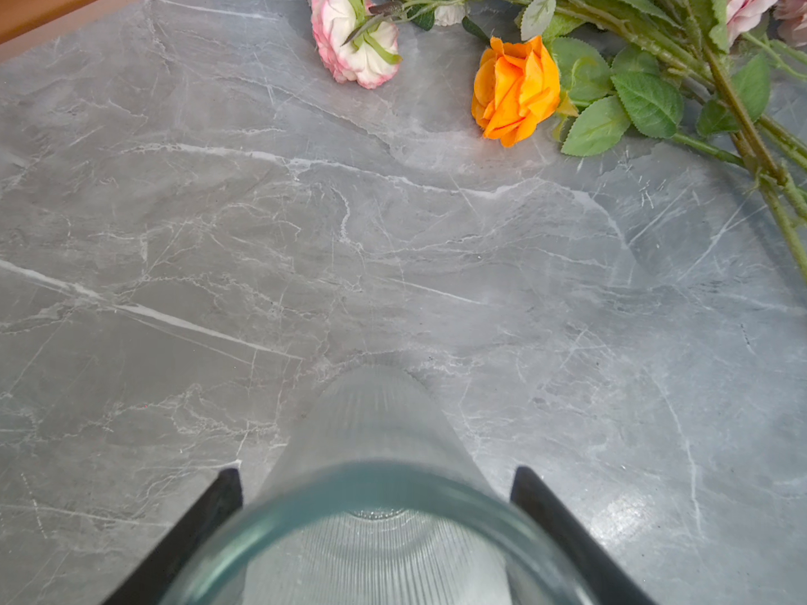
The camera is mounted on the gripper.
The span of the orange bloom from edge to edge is 2 inches.
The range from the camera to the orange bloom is 10 inches.
